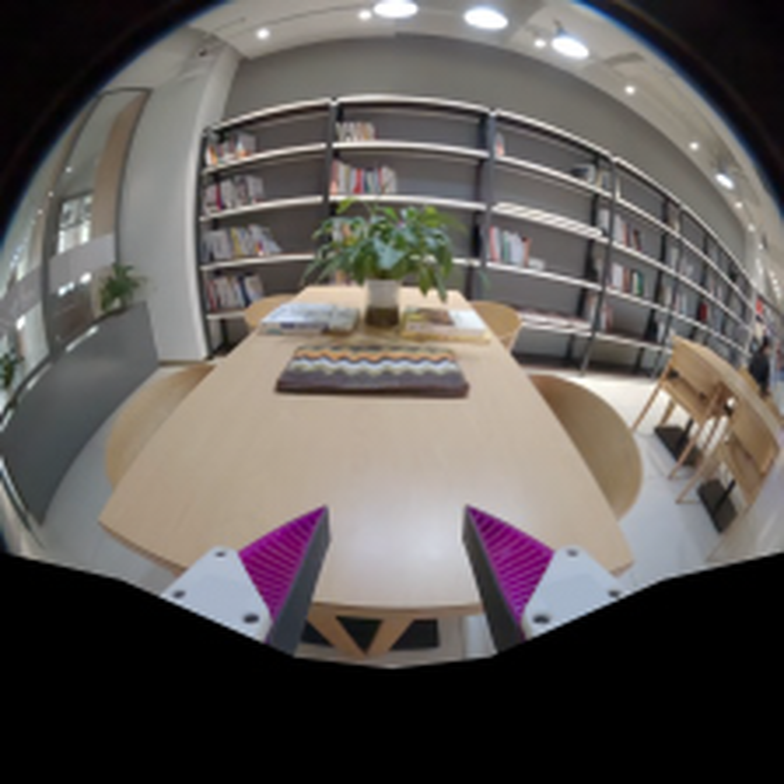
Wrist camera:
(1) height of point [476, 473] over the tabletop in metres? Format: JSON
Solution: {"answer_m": 0.000}
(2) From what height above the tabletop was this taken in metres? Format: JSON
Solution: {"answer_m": 0.280}
